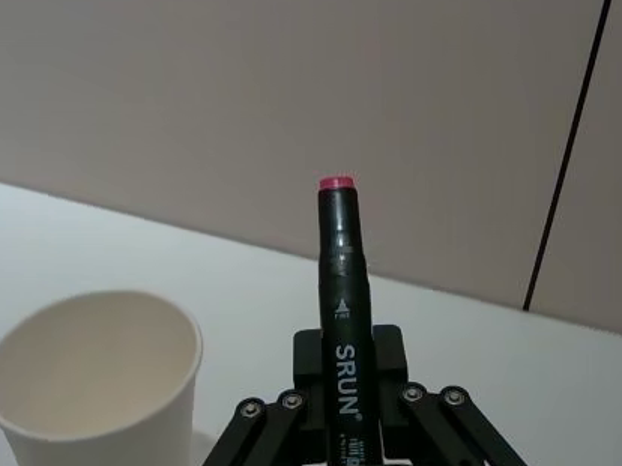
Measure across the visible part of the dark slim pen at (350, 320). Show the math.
Actual size ~ 1.3 cm
Opposite edges: (322, 322), (370, 320)
Apparent size = sqrt((370 - 322)**2 + (322 - 320)**2) = 48 px
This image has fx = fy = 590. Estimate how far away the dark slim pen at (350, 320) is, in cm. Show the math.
Distance = focal length * actual size / apparent size = 590 * 1.3 / 48 = 16.0 cm
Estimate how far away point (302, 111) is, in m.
0.46
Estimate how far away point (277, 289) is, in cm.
47.5
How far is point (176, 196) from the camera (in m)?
0.53
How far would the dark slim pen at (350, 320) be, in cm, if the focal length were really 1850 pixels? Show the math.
Distance = focal length * actual size / apparent size = 1850 * 1.3 / 48 = 50.1 cm
